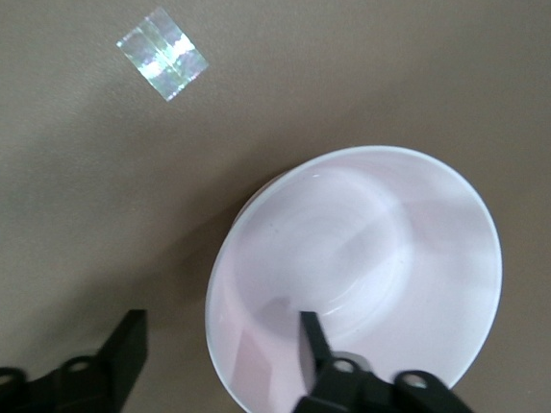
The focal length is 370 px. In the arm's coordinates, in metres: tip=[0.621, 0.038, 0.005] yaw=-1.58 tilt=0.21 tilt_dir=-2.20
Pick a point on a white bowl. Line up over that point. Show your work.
White bowl: at (372, 237)
Spot straight below the gripper: (222, 327)
Gap right in the picture ≈ 0.079 m
Gap up in the picture ≈ 0.030 m
Picture right, in the arm's axes = (cos(yaw), sin(yaw)) = (cos(-1.58), sin(-1.58)) = (-0.009, -1.000)
Picture up, in the arm's axes = (-sin(yaw), cos(yaw)) = (1.000, -0.009)
Move = gap right · picture right + gap up · picture up = 0.079 · (-0.009, -1.000) + 0.030 · (1.000, -0.009) = (0.029, -0.079) m
New position = tip + move = (0.621, 0.038) + (0.029, -0.079) = (0.650, -0.041) m
Distance to move = √(0.029² + (-0.079)²) = 0.084 m
Lined up before moving (within 0.02 m)? 0.084 ≥ 0.02, so no
